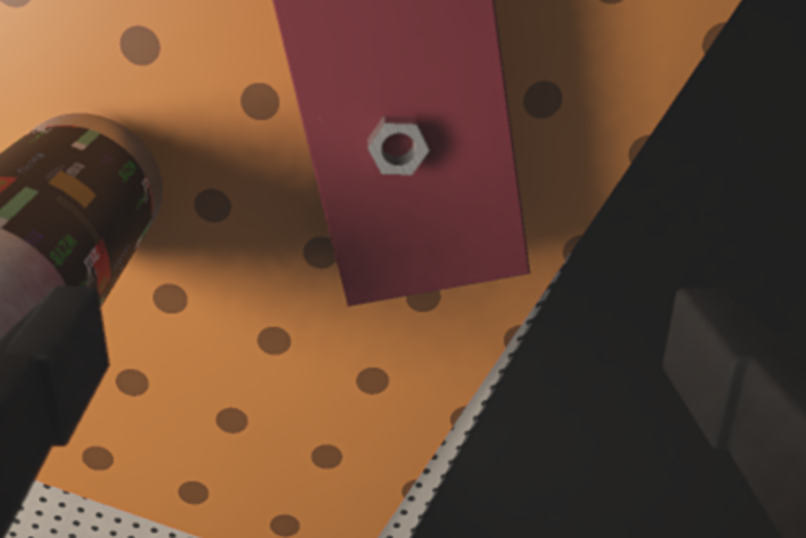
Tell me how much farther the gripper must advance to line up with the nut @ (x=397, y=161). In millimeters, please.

106

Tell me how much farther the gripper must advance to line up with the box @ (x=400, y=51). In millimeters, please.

111

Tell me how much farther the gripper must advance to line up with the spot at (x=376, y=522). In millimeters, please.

150

